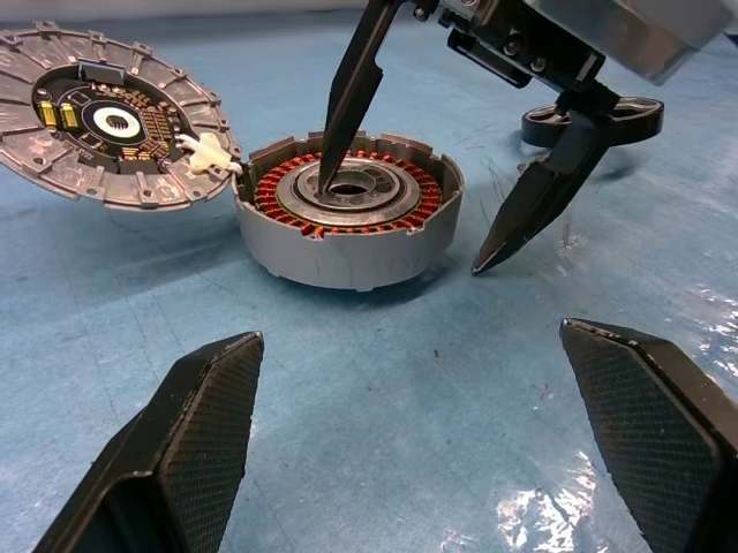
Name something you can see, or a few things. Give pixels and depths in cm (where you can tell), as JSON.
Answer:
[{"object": "small black ring", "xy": [641, 126]}, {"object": "motor housing", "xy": [348, 225], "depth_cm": 16.9}]

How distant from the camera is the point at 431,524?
0.118 meters

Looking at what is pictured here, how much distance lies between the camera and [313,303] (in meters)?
0.178

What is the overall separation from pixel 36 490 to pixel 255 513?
58 millimetres

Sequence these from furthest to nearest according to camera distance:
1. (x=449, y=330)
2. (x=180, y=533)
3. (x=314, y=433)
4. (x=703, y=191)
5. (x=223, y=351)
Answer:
(x=703, y=191), (x=449, y=330), (x=314, y=433), (x=223, y=351), (x=180, y=533)

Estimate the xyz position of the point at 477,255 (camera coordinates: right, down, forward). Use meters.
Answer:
(0.046, -0.011, 0.193)

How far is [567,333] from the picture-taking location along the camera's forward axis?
10.3 centimetres

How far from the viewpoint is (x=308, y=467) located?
0.422 feet

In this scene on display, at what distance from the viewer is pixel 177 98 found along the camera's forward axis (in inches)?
7.52

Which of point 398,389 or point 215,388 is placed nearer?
point 215,388

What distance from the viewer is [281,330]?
0.546 ft

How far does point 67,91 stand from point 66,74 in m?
0.010

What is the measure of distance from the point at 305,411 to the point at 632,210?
0.204 metres

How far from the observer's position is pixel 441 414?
144 millimetres

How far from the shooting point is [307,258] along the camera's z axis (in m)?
0.165

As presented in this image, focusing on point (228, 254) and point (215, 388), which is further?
point (228, 254)

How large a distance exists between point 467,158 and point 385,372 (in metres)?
0.169

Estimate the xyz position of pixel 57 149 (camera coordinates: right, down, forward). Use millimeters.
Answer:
(-105, -45, 152)
